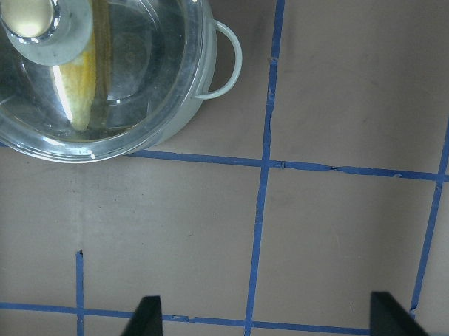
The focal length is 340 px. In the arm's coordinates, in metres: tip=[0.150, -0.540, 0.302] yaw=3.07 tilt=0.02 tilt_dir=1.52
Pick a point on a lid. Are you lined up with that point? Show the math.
Lid: pixel (83, 101)
Where the gripper would land: (247, 190)
Gap right in the picture: about -0.163 m
Gap up in the picture: about 0.113 m
Picture right, in the arm's axes = (cos(yaw), sin(yaw)) = (cos(3.07), sin(3.07)) = (-0.997, 0.072)
Picture up, in the arm's axes = (-sin(yaw), cos(yaw)) = (-0.072, -0.997)
Move = gap right * picture right + gap up * picture up = -0.163 * (-0.997, 0.072) + 0.113 * (-0.072, -0.997) = (0.154, -0.124) m
Goal = tip + move = (0.150, -0.540) + (0.154, -0.124) = (0.304, -0.664) m
Length of the move = sqrt(0.154^2 + (-0.124)^2) = 0.198 m
Lined up (within 0.02 m)? 0.198 >= 0.02, so no
